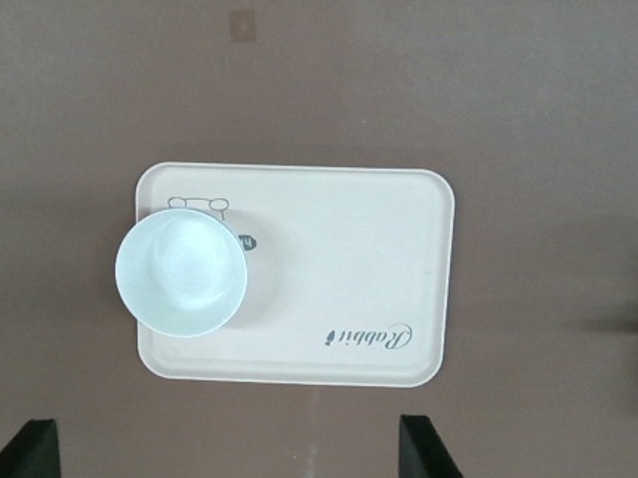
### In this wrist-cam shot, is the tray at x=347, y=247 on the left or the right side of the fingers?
right

